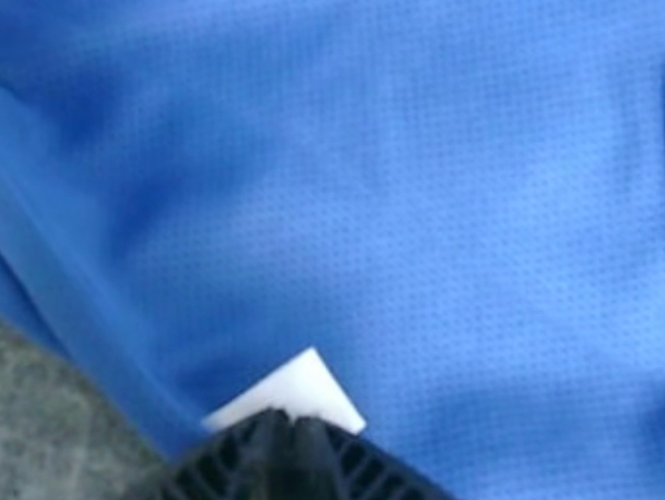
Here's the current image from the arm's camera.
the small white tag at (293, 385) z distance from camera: 13.6cm
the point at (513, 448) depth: 13.6cm
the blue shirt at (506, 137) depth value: 14.3cm
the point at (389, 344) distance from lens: 13.8cm
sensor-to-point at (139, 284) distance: 13.6cm
